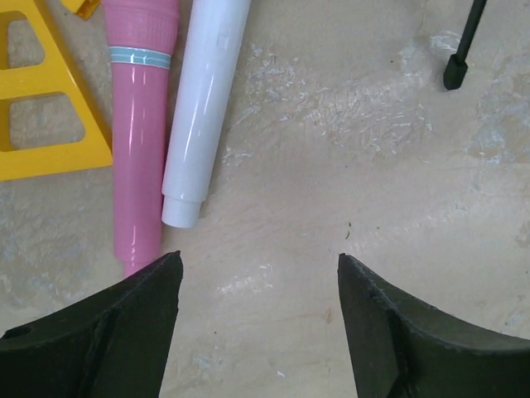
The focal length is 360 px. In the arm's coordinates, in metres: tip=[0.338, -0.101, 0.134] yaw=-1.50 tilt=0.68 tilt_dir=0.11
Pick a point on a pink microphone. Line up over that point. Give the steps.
Pink microphone: at (140, 20)
Where the gripper would land: (271, 207)
Gap right in the image ~ -0.075 m
Gap up in the image ~ 0.118 m
Image right, in the arm's axes = (cos(yaw), sin(yaw)) = (cos(-1.50), sin(-1.50)) = (0.071, -0.997)
Image up, in the arm's axes = (-sin(yaw), cos(yaw)) = (0.997, 0.071)
Move = gap right * image right + gap up * image up = -0.075 * (0.071, -0.997) + 0.118 * (0.997, 0.071) = (0.112, 0.083) m
Target = tip + move = (0.338, -0.101) + (0.112, 0.083) = (0.450, -0.018) m
Distance to move = sqrt(0.112**2 + 0.083**2) = 0.139 m
Lined up to begin with (within 0.02 m)? 0.139 >= 0.02, so no
